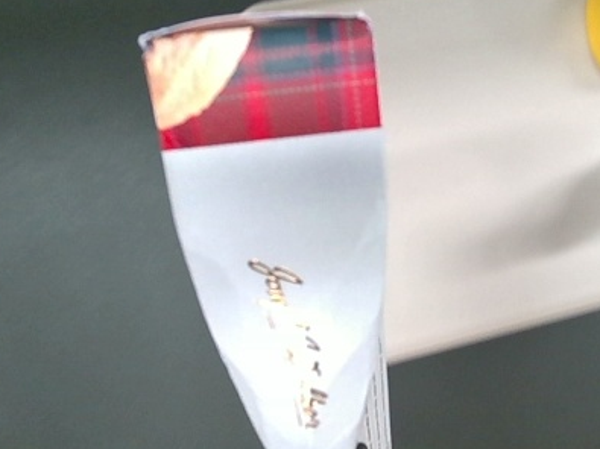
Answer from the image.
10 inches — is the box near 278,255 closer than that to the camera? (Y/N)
Y

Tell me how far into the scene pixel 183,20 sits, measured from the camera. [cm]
42.4 centimetres or so.

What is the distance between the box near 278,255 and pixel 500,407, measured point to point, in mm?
It comes to 407 millimetres.

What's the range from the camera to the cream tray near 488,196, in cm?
44.4 centimetres.

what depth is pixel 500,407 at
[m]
That's 0.459 metres.

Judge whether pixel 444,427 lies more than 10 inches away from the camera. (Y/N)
Y

